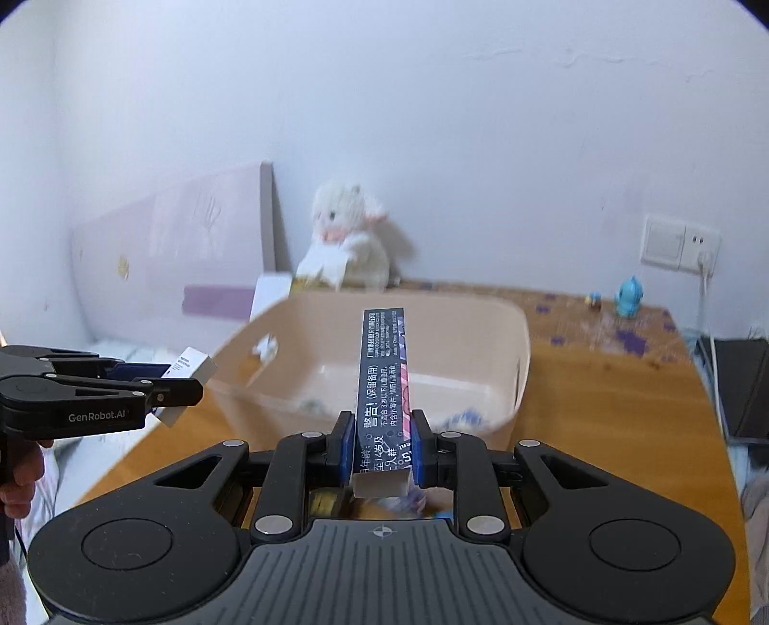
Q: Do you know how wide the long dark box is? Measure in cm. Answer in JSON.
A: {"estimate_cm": 2.0}
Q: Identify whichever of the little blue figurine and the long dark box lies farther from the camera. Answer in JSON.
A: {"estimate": "little blue figurine"}
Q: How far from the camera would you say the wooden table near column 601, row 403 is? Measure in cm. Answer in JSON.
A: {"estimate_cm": 36.7}
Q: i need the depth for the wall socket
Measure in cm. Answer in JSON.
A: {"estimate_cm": 46.1}
